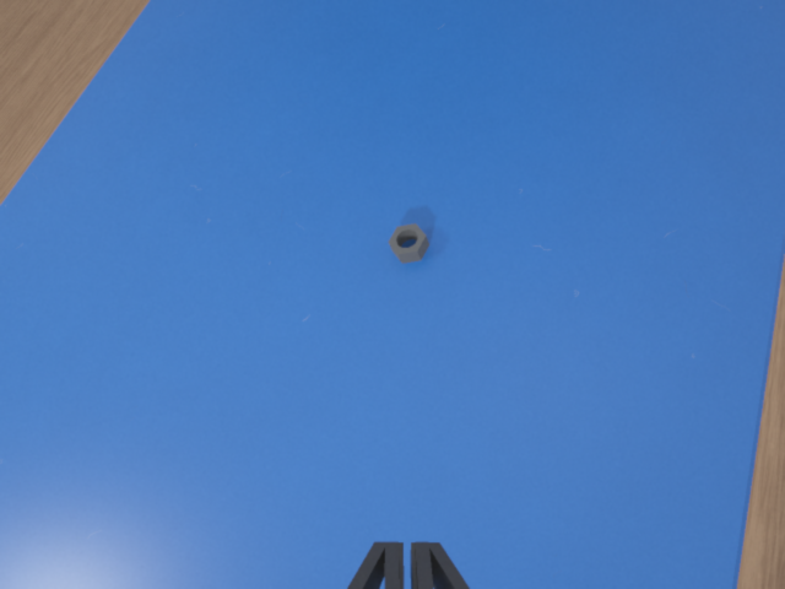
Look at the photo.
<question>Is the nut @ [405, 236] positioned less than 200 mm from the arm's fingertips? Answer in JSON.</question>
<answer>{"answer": false}</answer>
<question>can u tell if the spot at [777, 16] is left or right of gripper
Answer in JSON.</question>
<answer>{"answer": "right"}</answer>
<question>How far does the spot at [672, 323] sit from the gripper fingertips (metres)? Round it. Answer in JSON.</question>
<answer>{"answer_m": 0.26}</answer>
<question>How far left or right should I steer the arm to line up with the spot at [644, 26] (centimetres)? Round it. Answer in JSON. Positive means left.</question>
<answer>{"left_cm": -16}</answer>
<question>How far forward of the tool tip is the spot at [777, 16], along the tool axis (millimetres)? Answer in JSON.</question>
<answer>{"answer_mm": 335}</answer>
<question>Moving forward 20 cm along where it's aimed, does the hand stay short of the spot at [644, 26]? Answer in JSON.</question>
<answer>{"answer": true}</answer>
